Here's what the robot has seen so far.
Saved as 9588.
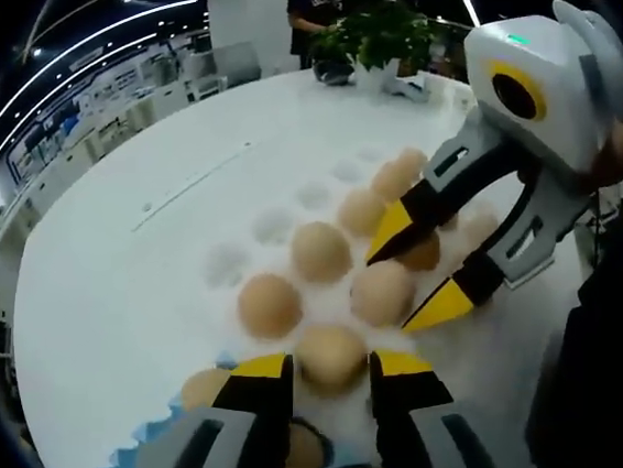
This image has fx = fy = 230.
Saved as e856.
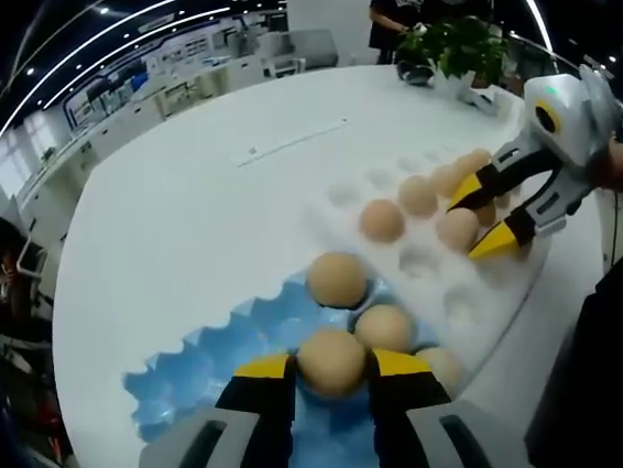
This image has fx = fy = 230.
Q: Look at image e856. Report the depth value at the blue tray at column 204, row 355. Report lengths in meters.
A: 0.14
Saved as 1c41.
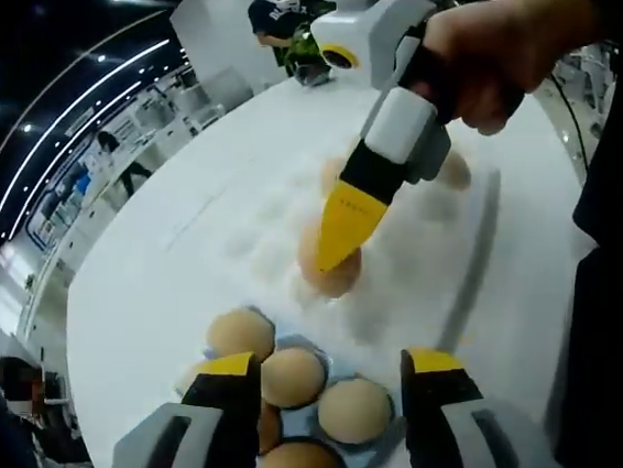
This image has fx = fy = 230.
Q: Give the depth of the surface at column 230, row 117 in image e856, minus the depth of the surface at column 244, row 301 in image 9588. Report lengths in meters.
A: 0.41
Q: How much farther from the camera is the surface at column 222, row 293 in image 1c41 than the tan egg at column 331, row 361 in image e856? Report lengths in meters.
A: 0.14
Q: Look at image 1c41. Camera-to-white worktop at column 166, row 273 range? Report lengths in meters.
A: 0.30
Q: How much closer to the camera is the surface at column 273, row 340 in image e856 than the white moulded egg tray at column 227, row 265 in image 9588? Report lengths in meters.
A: 0.03
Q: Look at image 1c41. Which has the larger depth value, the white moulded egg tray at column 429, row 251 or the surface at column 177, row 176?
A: surface at column 177, row 176
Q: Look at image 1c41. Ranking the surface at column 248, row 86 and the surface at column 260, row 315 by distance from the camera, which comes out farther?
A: surface at column 248, row 86
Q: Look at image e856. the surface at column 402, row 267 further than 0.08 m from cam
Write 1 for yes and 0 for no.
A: 1
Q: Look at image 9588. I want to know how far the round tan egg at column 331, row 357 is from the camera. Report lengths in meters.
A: 0.10
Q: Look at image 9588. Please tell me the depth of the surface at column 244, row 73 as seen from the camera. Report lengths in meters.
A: 2.00
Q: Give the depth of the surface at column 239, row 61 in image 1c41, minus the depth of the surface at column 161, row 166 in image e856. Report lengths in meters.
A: 1.79
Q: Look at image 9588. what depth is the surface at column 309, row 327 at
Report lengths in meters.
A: 0.14
